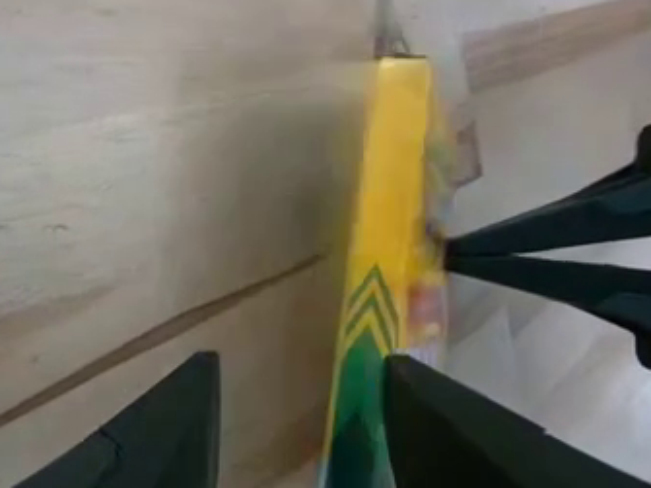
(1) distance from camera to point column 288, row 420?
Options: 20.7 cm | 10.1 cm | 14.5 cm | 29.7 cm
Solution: 14.5 cm
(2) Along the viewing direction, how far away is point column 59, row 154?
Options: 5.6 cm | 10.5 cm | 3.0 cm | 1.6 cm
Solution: 10.5 cm
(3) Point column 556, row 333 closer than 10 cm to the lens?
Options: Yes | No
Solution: No
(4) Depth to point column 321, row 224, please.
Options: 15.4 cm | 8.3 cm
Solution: 15.4 cm
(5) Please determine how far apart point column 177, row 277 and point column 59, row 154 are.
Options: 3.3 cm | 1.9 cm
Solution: 3.3 cm
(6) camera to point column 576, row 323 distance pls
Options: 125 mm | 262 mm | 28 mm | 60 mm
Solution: 262 mm
